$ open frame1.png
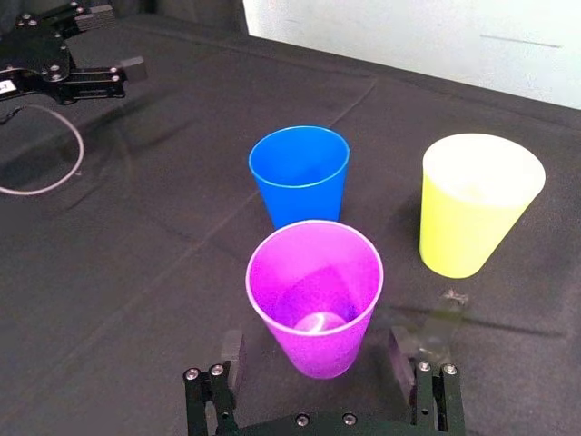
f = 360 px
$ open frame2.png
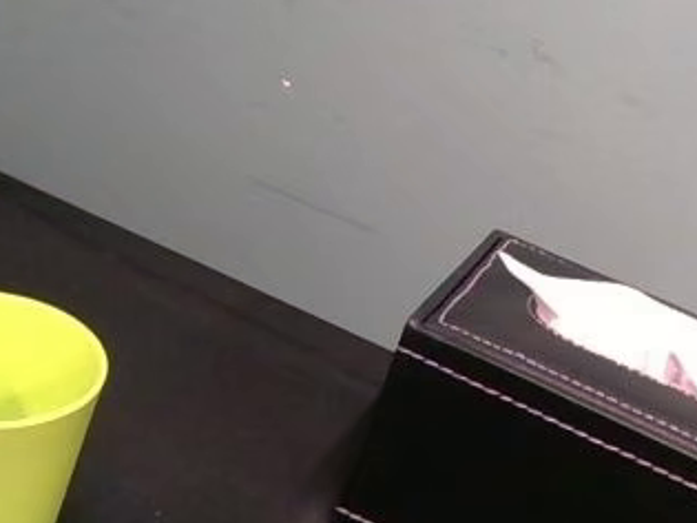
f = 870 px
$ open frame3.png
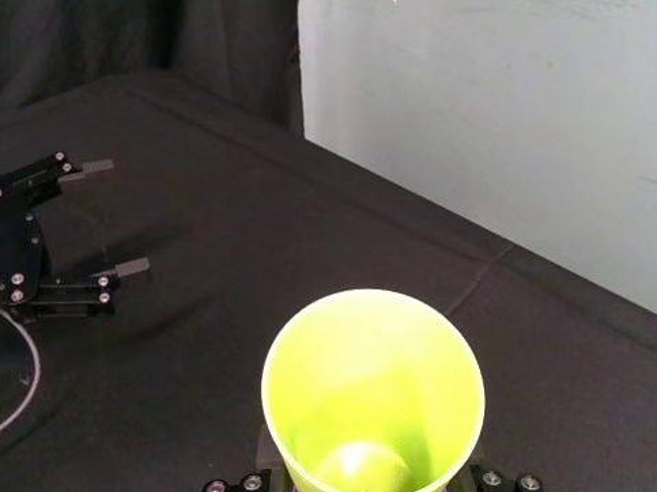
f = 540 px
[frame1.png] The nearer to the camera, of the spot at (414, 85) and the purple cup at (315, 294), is the purple cup at (315, 294).
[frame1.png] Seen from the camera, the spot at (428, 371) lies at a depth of 147 mm.
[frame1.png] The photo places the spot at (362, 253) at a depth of 181 mm.
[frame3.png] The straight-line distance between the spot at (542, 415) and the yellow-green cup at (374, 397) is 210 mm.
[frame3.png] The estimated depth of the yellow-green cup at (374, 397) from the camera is 181 mm.
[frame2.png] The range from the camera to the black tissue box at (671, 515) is 274 mm.
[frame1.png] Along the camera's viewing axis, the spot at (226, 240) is 295 mm out.
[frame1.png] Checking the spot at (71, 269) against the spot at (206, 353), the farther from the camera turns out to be the spot at (71, 269).
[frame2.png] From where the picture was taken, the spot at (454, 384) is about 290 mm away.
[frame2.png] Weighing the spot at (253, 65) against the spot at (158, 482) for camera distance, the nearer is the spot at (158, 482).
